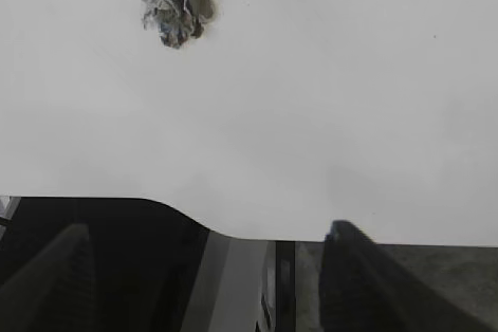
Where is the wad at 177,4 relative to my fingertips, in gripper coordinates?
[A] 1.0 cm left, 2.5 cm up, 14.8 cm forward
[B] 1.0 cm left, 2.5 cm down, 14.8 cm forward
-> A
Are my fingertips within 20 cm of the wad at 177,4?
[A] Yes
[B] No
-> A
